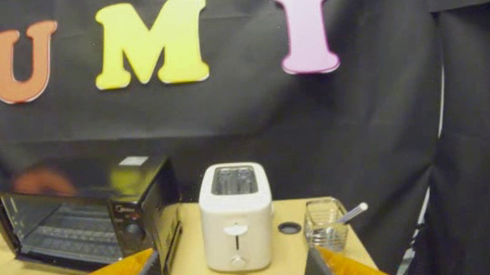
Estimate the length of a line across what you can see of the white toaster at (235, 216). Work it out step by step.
Actual span ≈ 11.7 cm
Edge pixels: (200, 216), (271, 216)
Span in pixels = 271 − 200 = 71 px
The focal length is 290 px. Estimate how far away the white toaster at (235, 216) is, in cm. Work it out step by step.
Distance from the camera = focal length × actual span / span in pixels = 290 × 11.7 / 71 = 47.8 cm
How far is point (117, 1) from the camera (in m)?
0.765
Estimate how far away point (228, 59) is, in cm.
78.5
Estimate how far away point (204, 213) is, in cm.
46.7
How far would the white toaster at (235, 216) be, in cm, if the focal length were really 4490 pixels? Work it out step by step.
Distance from the camera = focal length × actual span / span in pixels = 4490 × 11.7 / 71 = 739.9 cm
